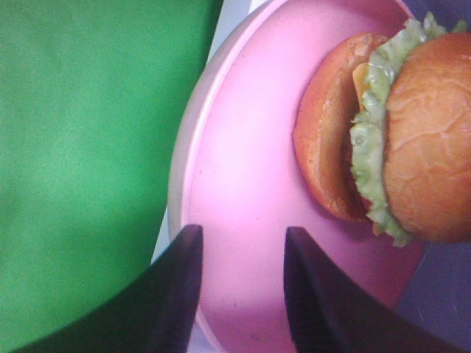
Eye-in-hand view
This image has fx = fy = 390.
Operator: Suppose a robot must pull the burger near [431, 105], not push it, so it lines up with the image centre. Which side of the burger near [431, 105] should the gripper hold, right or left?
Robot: left
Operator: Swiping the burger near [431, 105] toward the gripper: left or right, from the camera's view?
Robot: left
